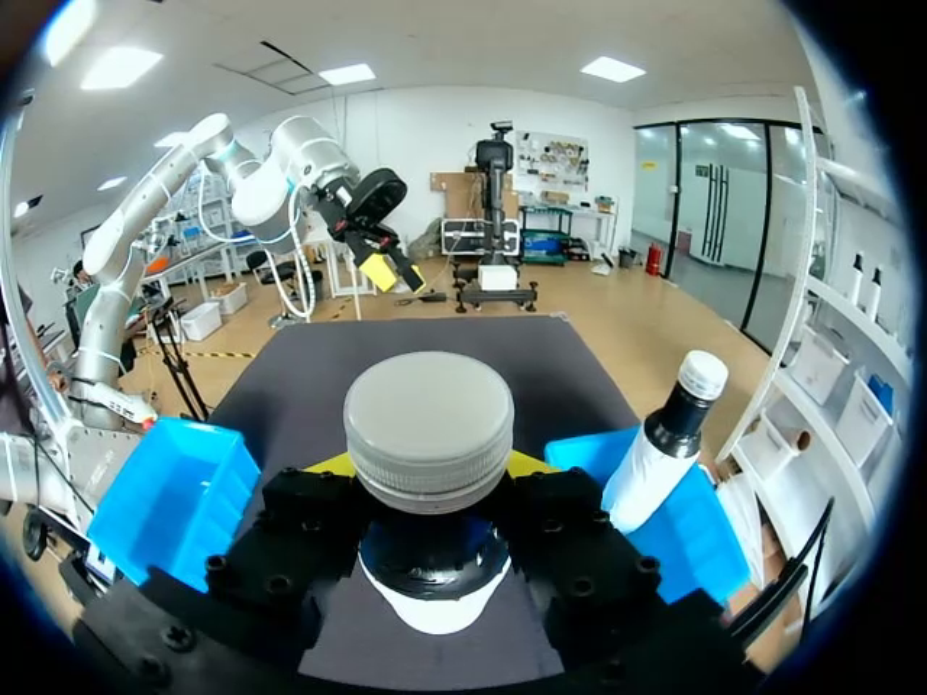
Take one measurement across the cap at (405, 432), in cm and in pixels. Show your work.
True size ≈ 4.2 cm
Edge pixels: (346, 432), (512, 432)
Size in the image = 512 - 346 = 166 px
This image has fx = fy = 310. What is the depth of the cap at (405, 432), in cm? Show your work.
Depth = focal length × true size / size in the image = 310 × 4.2 / 166 = 7.8 cm
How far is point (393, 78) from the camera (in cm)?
277.4
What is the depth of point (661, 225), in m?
3.29
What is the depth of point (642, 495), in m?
0.20
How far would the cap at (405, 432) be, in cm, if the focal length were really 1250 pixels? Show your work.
Depth = focal length × true size / size in the image = 1250 × 4.2 / 166 = 31.6 cm
